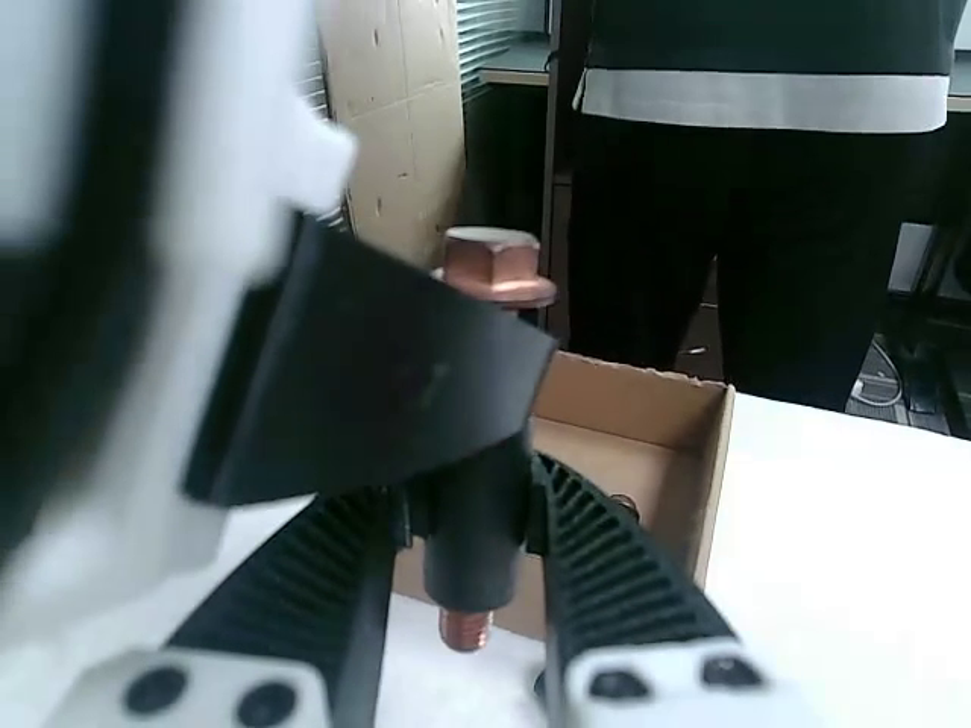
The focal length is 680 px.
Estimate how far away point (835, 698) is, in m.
0.278
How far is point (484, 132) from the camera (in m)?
1.561
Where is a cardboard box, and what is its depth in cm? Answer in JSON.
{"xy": [645, 433], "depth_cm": 41.0}
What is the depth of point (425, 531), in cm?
13.4
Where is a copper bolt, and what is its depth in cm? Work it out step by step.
Pixel: (463, 630)
Opposite edges: (440, 630), (487, 632)
Span in pixels = √((487 - 440)² + (632 - 630)²) = 47 px
True span ≈ 1.0 cm
Distance from the camera = focal length · true span / span in pixels = 680 · 1.0 / 47 = 14.5 cm
